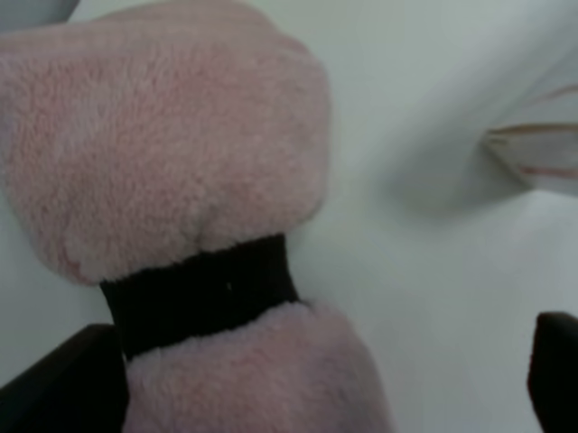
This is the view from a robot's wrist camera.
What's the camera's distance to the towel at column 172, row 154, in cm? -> 13.1 cm
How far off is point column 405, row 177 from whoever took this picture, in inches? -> 7.4 in
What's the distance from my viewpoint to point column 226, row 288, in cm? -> 14.9 cm
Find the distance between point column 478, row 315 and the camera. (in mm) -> 185 mm
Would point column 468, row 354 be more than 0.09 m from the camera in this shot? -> yes
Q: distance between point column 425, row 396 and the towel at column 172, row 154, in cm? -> 12.0 cm
